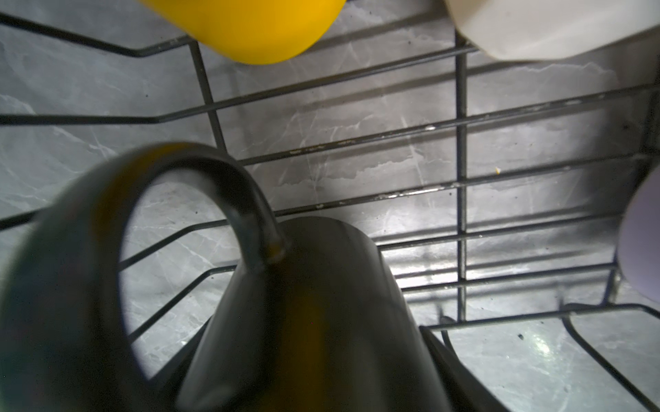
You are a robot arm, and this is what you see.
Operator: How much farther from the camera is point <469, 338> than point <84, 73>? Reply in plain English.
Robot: By about 0.035 m.
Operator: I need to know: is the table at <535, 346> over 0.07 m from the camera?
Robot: yes
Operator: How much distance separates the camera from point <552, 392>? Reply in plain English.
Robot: I'd say 0.168 m.
